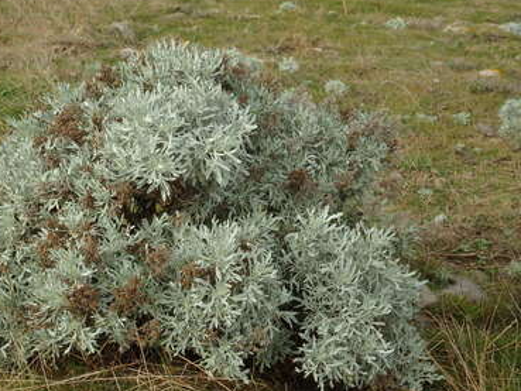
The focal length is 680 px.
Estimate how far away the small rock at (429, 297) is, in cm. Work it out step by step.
Edge pixels: (425, 285), (425, 307)
Real span ≈ 16.6 cm
Apparent span = 307 − 285 = 22 px
Depth = focal length × real span ÷ apparent span = 680 × 16.6 ÷ 22 = 513.1 cm
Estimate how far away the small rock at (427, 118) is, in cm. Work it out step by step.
Edge pixels: (415, 115), (437, 120)
Real span ≈ 33.0 cm
Apparent span = √((437 − 415)² + (120 − 115)²) = 23 px
Depth = focal length × real span ÷ apparent span = 680 × 33.0 ÷ 23 = 975.7 cm
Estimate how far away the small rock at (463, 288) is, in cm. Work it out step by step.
Edge pixels: (443, 288), (484, 297)
Real span ≈ 34.5 cm
Apparent span = √((484 − 443)² + (297 − 288)²) = 42 px
Depth = focal length × real span ÷ apparent span = 680 × 34.5 ÷ 42 = 558.6 cm
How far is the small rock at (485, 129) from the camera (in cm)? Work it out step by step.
Edge pixels: (476, 128), (497, 130)
Real span ≈ 29.9 cm
Apparent span = √((497 − 476)² + (130 − 128)²) = 21 px
Depth = focal length × real span ÷ apparent span = 680 × 29.9 ÷ 21 = 968.2 cm
